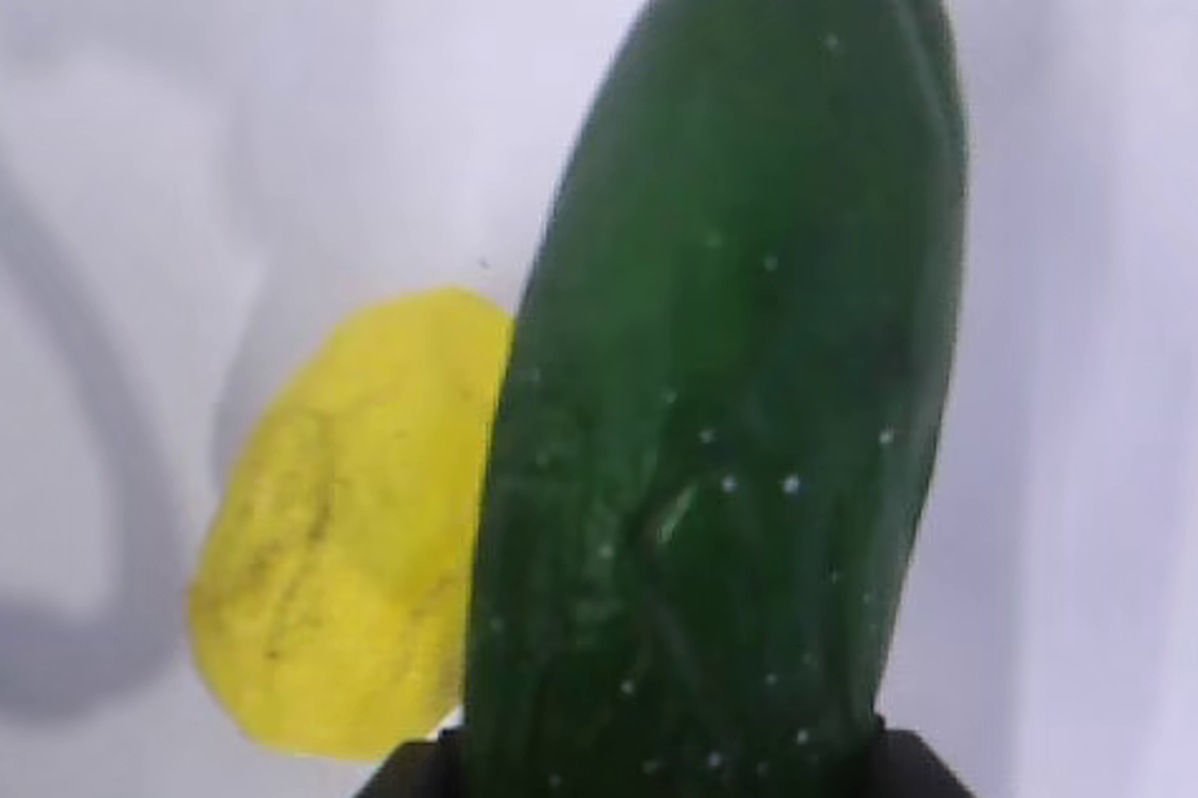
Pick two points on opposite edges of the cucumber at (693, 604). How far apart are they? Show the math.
True size ≈ 3.8 cm
Edge pixels: (474, 575), (891, 631)
Size in pixels = √((891 − 474)² + (631 − 575)²) = 421 px
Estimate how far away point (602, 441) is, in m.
0.10
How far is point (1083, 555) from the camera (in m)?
0.19
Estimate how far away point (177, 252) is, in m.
0.19
